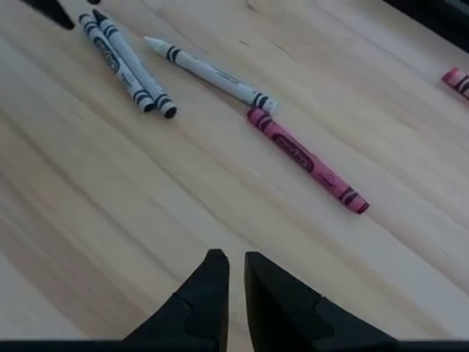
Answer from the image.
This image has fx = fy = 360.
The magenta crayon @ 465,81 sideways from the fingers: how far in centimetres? Roughly 14.1 cm to the right for the magenta crayon @ 465,81.
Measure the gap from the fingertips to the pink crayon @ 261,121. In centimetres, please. The fingertips are 11.5 cm from the pink crayon @ 261,121.
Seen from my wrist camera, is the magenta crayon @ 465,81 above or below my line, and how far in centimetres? Estimate: 4.8 cm up.
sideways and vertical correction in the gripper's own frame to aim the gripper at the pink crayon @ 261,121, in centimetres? To center the pink crayon @ 261,121 on the tool axis, the gripper moves 2.1 cm to the right and 2.7 cm up.
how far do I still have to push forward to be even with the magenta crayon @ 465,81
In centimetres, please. 12.6 cm ahead.
